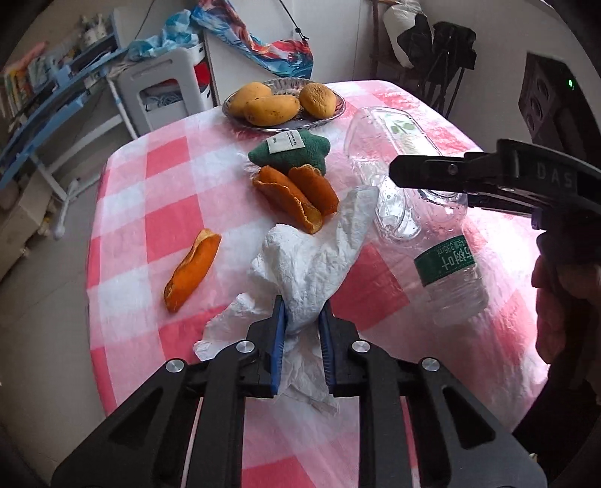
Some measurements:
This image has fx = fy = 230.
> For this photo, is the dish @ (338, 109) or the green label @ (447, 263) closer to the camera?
green label
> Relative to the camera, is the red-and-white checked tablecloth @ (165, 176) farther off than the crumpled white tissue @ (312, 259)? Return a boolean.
true
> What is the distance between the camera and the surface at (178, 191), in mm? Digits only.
195
